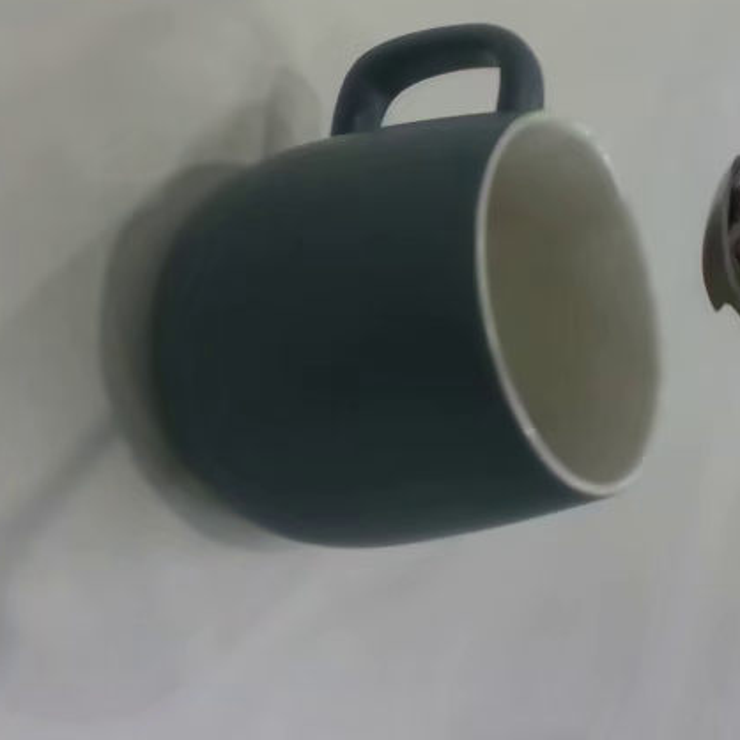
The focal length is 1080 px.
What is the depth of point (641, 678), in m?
0.415
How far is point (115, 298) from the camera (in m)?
0.230
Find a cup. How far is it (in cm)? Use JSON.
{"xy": [330, 369], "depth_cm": 20.2}
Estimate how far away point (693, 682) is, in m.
0.455
